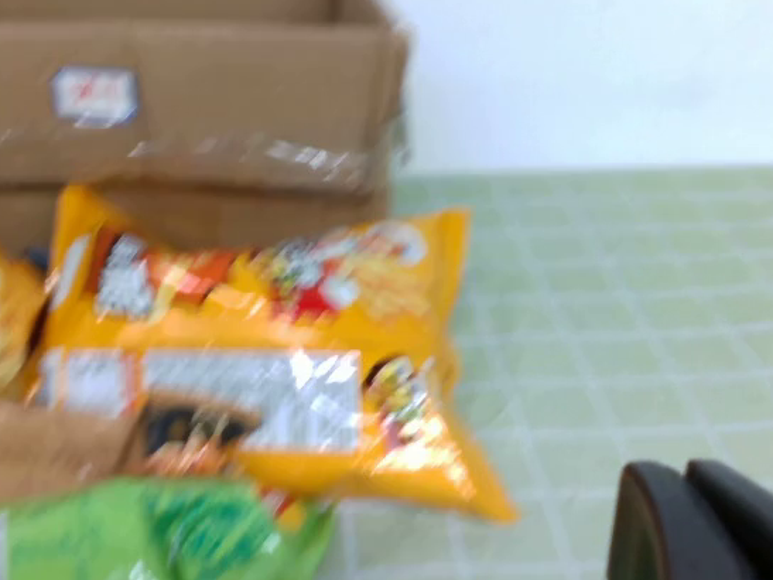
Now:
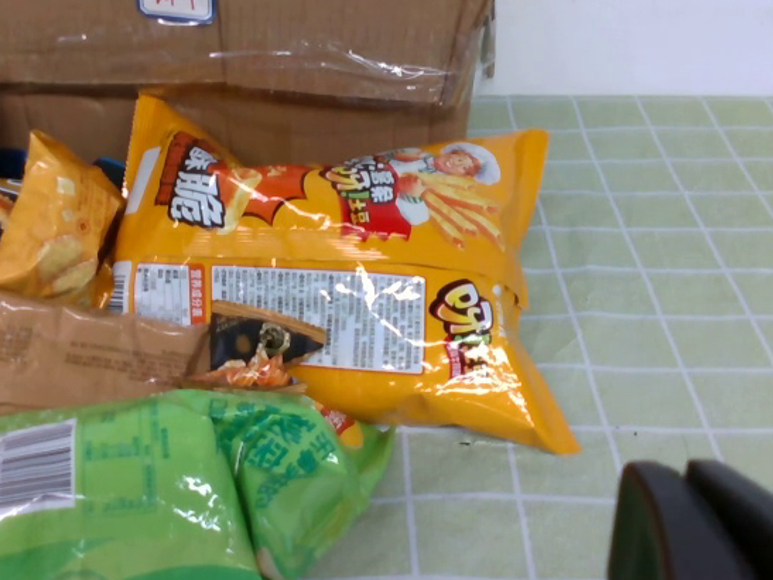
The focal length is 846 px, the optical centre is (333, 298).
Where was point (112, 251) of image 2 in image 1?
[40, 341]
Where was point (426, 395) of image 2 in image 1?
[364, 471]
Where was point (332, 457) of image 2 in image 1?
[269, 543]
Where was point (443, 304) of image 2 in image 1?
[377, 379]
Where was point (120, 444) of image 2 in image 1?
[50, 541]
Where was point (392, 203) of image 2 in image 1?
[321, 282]
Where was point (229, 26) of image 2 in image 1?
[152, 120]
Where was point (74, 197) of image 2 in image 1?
[0, 290]
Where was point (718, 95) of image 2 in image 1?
[627, 168]
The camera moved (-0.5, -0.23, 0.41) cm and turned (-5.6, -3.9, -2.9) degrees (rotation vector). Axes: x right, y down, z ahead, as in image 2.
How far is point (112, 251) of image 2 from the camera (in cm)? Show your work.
Same point in image 1: (40, 341)
Lens distortion: small
Without the rotation = (40, 341) rotated by (5.6, 3.9, 2.9) degrees = (103, 245)
Shift in x = 103 - 112 = -9 px, too small to triangulate
Estimated depth ≈ 41.9 cm
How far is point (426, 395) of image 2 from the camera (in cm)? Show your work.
Same point in image 1: (364, 471)
Lens distortion: small
Without the rotation = (364, 471) rotated by (5.6, 3.9, 2.9) degrees = (414, 390)
Shift in x = 414 - 426 = -12 px
Pixels from centre = 414 - 333 = 81 px
Depth = (focal length × move right - pixels from centre × move ahead) / shift = (846 × (-0.5) - 81 × 0.41) / (-12) = (-423 - 33.21) / (-12) = -456.21 / (-12) = 38.0 cm
